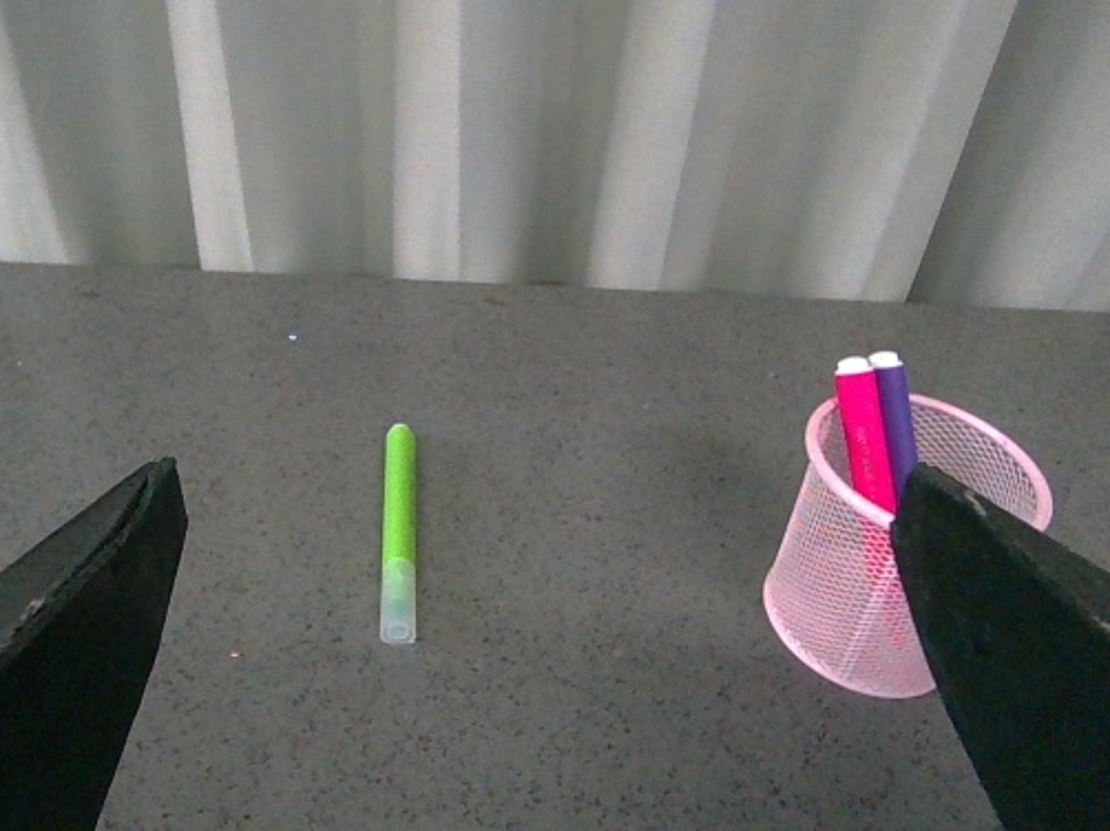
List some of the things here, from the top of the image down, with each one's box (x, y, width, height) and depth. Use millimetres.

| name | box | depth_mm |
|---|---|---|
| purple marker | [869, 351, 49, 153] | 342 |
| pink marker | [836, 356, 62, 157] | 350 |
| pink mesh cup | [763, 396, 290, 302] | 360 |
| green marker | [380, 422, 36, 223] | 445 |

